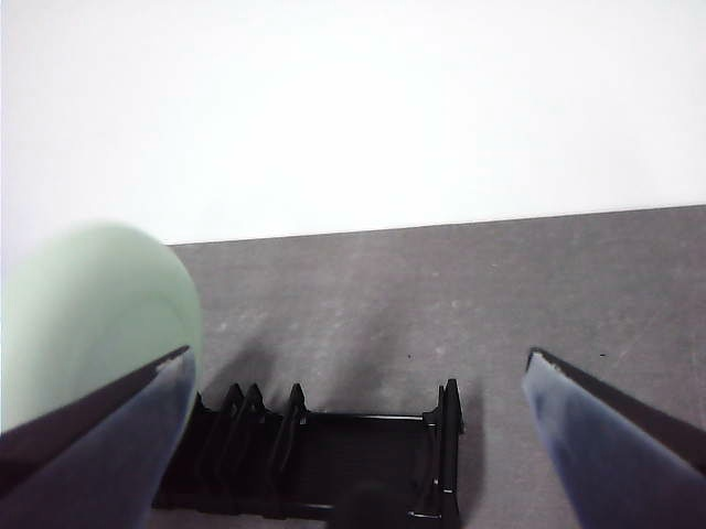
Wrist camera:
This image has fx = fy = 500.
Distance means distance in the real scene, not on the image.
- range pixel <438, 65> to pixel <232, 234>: 48.1 cm
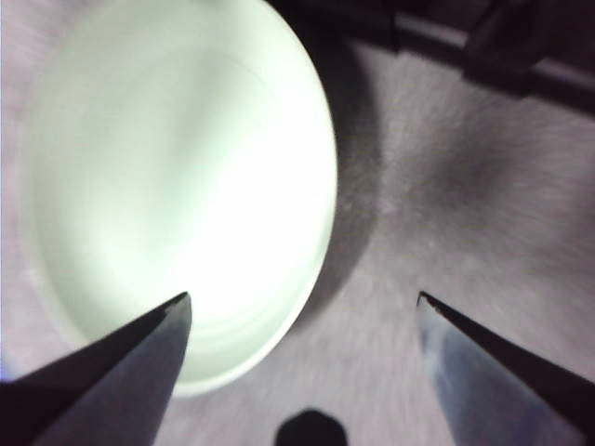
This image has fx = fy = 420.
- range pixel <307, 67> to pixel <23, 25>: 23.6 cm
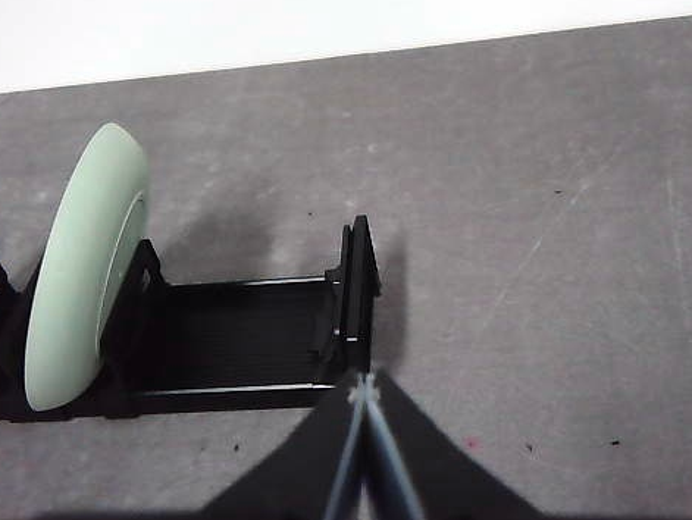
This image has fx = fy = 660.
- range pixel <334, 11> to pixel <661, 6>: 38.2 cm
